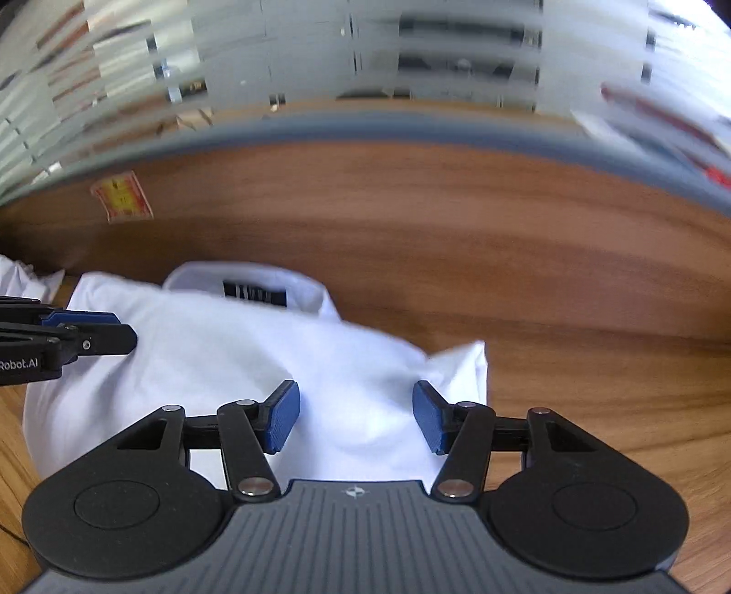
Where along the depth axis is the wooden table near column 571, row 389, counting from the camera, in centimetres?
approx. 19.7 centimetres
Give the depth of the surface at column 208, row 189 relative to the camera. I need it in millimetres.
approx. 209 millimetres
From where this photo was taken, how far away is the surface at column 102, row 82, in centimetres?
approx. 15.8 centimetres
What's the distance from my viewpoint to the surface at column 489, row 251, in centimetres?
approx. 19.1 centimetres
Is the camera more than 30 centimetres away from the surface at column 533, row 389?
no
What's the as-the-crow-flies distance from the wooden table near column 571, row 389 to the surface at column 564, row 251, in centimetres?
approx. 9.7 centimetres
